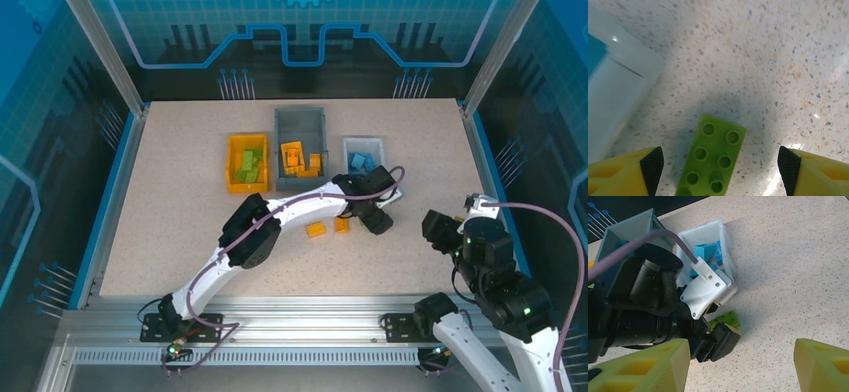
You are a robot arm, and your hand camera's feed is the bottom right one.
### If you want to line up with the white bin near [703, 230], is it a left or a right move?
Left for the white bin near [703, 230].

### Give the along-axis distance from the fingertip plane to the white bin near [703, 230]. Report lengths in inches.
That'd be 16.3 inches.

